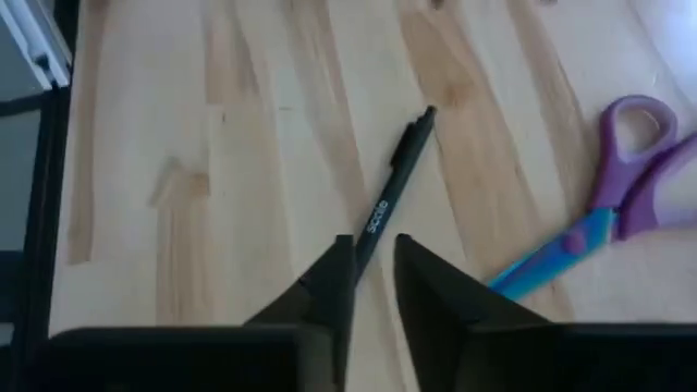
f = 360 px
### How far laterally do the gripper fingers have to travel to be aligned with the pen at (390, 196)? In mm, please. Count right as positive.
+13

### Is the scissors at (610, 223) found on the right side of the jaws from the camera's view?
Yes.

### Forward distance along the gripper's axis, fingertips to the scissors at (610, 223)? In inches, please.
2.5

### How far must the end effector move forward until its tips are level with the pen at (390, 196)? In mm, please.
81

